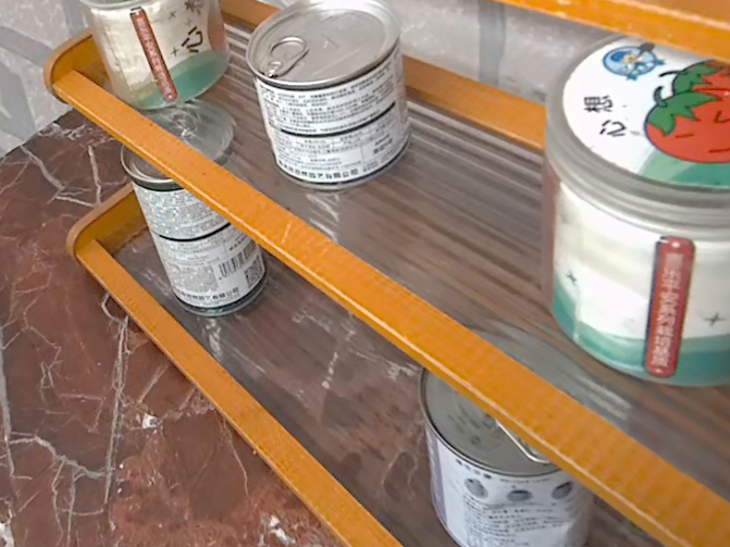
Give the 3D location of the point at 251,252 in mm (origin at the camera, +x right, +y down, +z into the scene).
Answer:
(-80, -13, 504)

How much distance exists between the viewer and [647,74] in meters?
0.272

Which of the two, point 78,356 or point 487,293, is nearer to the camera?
point 487,293

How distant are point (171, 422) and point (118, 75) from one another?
0.712ft

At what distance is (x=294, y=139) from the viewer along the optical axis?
36.3cm

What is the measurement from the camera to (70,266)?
589mm

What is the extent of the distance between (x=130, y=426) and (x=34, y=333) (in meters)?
0.127

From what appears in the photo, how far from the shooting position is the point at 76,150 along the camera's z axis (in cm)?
68.9

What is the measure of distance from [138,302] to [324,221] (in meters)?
0.216

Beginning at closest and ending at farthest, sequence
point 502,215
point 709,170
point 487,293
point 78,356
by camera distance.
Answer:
point 709,170, point 487,293, point 502,215, point 78,356

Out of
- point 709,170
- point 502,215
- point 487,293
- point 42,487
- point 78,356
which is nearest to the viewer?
point 709,170

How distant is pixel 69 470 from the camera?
1.546 feet

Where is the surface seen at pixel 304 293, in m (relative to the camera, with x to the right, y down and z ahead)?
(-0.047, 0.012, 0.534)

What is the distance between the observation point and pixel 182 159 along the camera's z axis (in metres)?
0.406

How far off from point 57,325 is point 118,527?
0.171 meters

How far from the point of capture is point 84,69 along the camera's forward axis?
1.597 ft

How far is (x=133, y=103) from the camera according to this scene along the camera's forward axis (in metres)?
0.449

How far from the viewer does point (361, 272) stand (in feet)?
1.123

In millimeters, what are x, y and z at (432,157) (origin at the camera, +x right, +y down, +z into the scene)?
(30, -56, 392)

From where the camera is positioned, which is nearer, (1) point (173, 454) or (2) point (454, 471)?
(2) point (454, 471)

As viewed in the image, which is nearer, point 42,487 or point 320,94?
point 320,94

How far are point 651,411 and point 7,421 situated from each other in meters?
0.408

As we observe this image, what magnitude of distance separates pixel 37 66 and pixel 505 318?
0.646 metres
